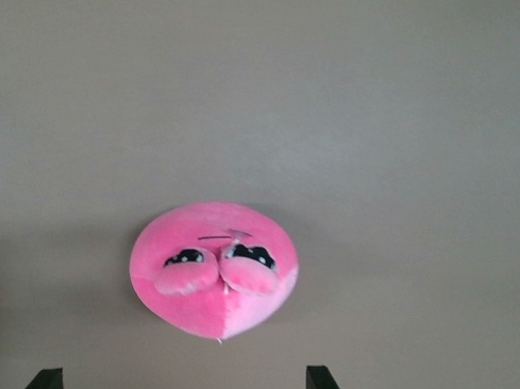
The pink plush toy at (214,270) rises 19 centimeters from the table.
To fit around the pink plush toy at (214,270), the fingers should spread 18 centimeters.
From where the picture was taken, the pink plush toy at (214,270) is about 36 centimeters away.
